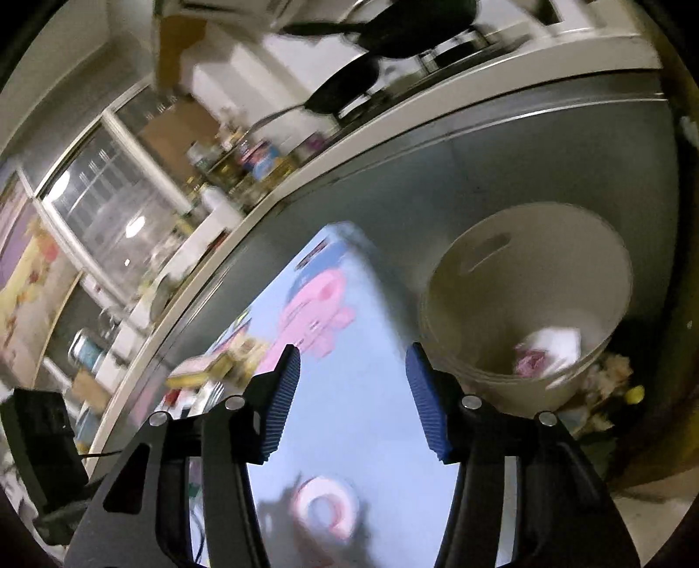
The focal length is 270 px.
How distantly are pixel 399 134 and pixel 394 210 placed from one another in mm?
217

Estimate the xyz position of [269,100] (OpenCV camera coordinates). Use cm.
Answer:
(-41.8, -94.7, 109.4)

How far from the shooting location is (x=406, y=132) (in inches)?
15.77

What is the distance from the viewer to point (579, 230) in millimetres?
201

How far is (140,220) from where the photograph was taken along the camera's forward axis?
1250 millimetres

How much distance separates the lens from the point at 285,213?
99.2cm

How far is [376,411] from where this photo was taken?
189 millimetres

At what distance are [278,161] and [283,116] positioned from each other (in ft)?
1.004

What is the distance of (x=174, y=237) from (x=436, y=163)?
1.406m

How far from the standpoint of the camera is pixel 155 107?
111.4 centimetres

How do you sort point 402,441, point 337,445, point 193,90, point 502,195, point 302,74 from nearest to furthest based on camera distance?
point 402,441, point 337,445, point 502,195, point 302,74, point 193,90

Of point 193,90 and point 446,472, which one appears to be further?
point 193,90

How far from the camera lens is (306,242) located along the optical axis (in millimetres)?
1048

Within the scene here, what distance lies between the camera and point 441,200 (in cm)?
48.2

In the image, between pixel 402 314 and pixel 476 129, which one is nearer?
pixel 402 314

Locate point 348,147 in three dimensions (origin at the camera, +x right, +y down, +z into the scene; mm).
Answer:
(-5, -284, 502)

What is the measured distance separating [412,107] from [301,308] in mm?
346
